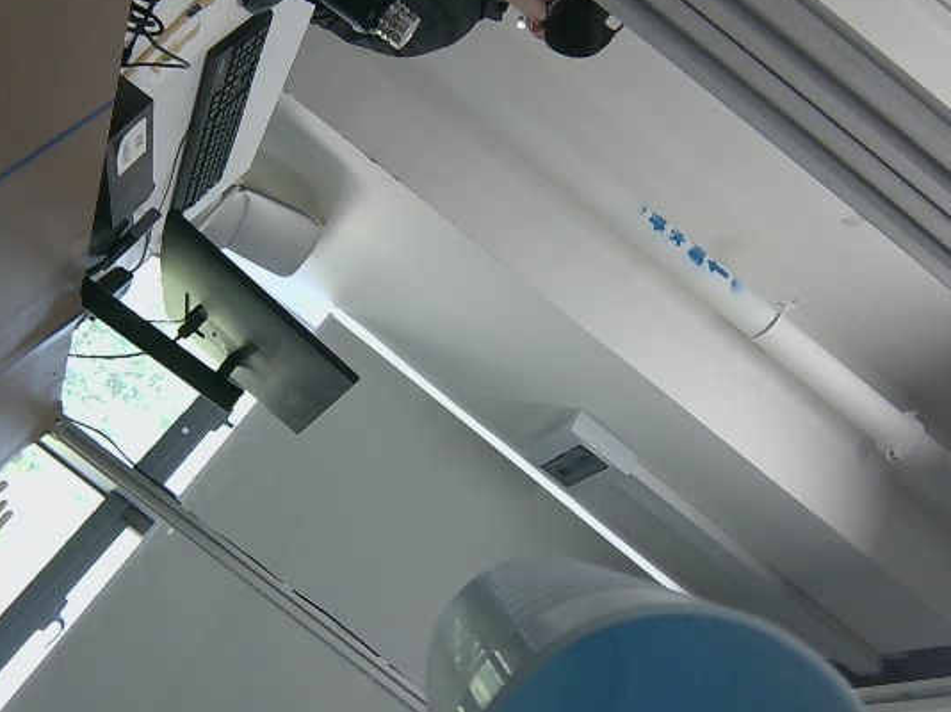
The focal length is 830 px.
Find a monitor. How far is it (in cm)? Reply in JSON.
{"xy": [264, 347], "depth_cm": 114.0}
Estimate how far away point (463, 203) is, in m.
2.44
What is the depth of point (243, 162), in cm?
174.4
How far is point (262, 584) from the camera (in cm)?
137.3
